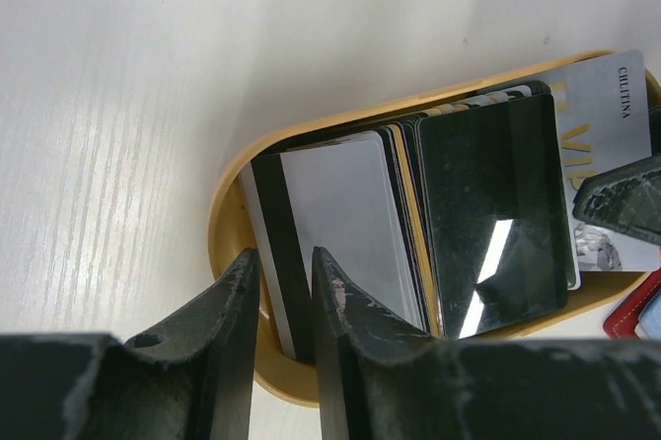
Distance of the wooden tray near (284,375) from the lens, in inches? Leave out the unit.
6.1
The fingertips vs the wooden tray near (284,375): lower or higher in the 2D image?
higher
